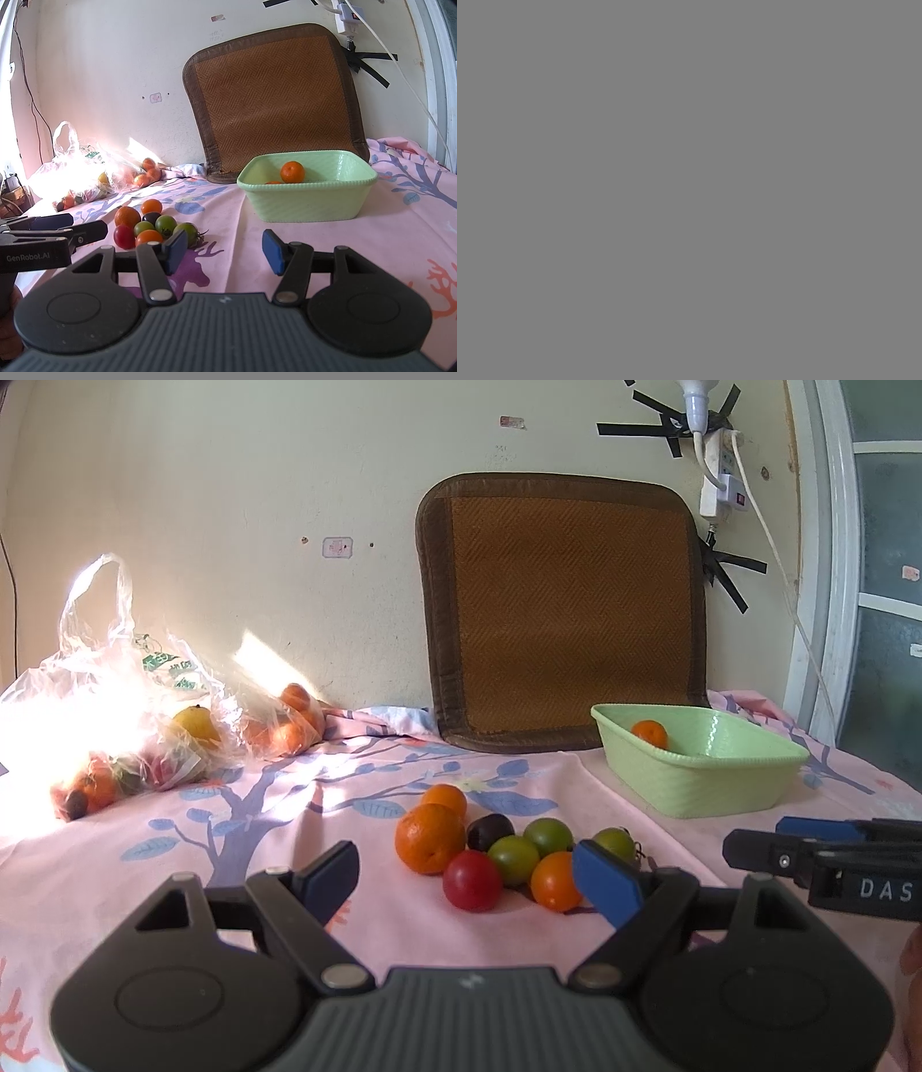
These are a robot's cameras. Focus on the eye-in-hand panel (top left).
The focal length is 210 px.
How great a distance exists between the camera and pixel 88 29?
1.483ft

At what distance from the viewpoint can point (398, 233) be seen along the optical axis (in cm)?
17.0

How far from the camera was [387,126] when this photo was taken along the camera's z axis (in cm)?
40.9

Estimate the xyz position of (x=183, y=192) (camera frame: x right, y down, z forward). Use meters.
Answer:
(-0.079, 0.017, 0.415)

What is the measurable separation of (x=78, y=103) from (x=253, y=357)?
2.578 feet

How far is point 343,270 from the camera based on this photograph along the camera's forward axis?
0.208 feet

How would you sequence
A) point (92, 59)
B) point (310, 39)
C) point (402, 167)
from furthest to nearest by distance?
point (92, 59)
point (310, 39)
point (402, 167)

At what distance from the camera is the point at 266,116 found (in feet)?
1.49

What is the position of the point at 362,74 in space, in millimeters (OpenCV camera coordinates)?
(332, -262, 382)

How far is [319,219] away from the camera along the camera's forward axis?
23.0cm

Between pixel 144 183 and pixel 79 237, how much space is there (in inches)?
14.87

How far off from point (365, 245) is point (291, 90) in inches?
14.43

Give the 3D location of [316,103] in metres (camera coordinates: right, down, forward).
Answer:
(0.204, -0.178, 0.417)

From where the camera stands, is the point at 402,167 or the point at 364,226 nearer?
the point at 364,226

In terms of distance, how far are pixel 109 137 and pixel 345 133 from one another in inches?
25.75

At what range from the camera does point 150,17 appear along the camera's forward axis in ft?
1.39

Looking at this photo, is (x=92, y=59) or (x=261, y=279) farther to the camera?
(x=92, y=59)

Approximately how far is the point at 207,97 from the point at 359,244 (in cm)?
43.5

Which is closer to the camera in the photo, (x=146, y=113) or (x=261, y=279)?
(x=261, y=279)

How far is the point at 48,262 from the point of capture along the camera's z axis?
0.10m

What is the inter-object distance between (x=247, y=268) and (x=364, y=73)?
1.658ft

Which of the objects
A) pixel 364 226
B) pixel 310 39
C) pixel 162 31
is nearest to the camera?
pixel 364 226

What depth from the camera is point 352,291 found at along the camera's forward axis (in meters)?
0.05
